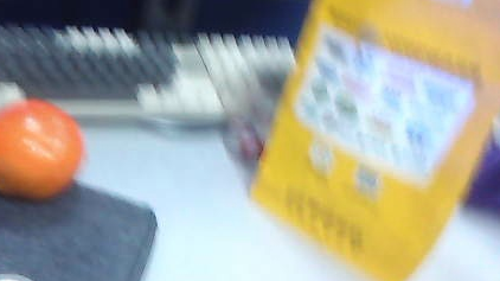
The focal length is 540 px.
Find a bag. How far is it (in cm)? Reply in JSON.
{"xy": [395, 107], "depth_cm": 39.6}
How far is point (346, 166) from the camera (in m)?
0.437
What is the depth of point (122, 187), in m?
0.504
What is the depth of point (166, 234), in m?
0.463
